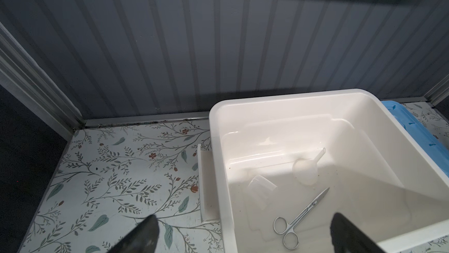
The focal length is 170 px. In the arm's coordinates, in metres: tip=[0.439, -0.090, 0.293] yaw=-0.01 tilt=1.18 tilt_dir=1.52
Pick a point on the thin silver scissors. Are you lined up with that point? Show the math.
Thin silver scissors: pixel (301, 217)
Where the gripper would land if lowered straight down: (233, 252)
Offset right in the image ≈ 0.144 m
Offset up in the image ≈ 0.072 m
Image right, in the arm's axes = (cos(yaw), sin(yaw)) = (cos(-0.01), sin(-0.01)) = (1.000, -0.010)
Image up, in the arm's axes = (-sin(yaw), cos(yaw)) = (0.010, 1.000)
Move = offset right × image right + offset up × image up = 0.144 × (1.000, -0.010) + 0.072 × (0.010, 1.000) = (0.145, 0.071) m
New position = tip + move = (0.439, -0.090) + (0.145, 0.071) = (0.584, -0.019) m
Distance to move = √(0.145² + 0.071²) = 0.161 m
Lined up (within 0.02 m)? 0.161 ≥ 0.02, so no
